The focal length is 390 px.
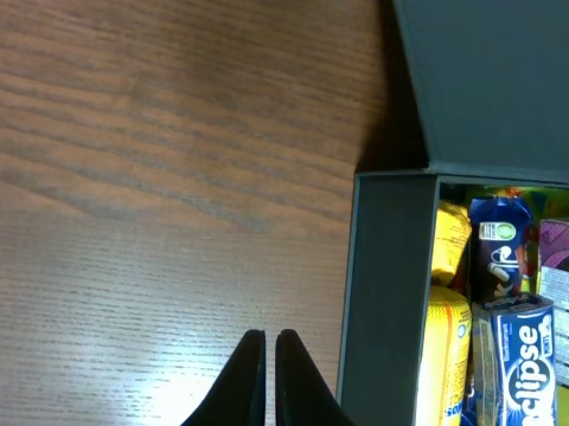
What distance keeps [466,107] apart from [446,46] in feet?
0.120

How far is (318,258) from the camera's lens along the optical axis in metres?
0.251

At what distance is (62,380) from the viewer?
0.220m

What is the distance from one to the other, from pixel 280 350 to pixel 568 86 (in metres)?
0.228

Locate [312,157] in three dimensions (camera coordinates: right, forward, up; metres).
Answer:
(0.017, 0.244, 0.035)

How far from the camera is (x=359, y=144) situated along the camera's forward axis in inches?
9.85

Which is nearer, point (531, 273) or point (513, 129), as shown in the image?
point (513, 129)

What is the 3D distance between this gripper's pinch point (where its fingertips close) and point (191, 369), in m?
0.165

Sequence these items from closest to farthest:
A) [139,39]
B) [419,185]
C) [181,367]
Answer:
[419,185]
[139,39]
[181,367]

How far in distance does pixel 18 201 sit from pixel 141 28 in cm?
11.9

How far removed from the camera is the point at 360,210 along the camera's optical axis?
246mm

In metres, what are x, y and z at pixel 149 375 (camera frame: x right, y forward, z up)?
(-0.083, 0.232, -0.100)

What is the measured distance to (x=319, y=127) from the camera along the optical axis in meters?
0.243

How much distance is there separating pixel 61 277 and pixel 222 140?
122 mm

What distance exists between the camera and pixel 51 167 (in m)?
0.208

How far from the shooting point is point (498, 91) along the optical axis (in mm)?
198

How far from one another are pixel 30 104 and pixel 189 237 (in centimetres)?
11.3

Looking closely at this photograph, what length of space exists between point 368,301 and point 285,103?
13.0cm

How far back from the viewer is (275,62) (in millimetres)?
233

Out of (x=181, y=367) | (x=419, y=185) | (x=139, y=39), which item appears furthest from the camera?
(x=181, y=367)

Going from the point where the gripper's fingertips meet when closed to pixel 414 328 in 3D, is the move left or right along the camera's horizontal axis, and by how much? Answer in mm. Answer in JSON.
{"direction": "right", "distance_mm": 67}

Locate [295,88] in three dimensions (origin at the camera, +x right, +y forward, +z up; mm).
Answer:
(7, 237, 77)

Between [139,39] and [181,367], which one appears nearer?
[139,39]

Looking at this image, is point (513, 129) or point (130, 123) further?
point (130, 123)

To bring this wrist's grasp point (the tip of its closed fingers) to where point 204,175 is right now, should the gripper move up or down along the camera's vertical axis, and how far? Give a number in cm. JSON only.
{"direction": "up", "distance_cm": 5.6}

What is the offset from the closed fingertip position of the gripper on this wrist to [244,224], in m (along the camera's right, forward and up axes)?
(-0.020, 0.142, 0.027)

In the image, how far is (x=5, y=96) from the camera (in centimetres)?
19.9
